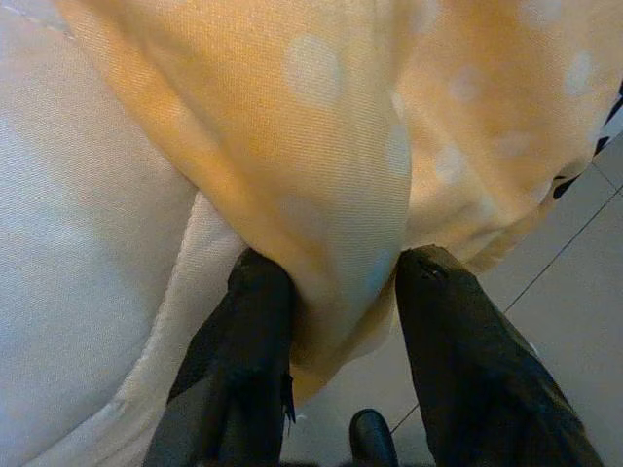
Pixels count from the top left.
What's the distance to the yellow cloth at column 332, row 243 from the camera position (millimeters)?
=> 74
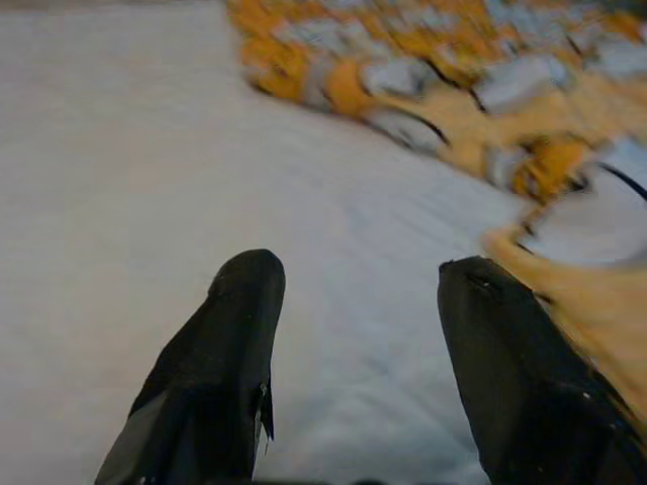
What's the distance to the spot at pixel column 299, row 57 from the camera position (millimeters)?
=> 576
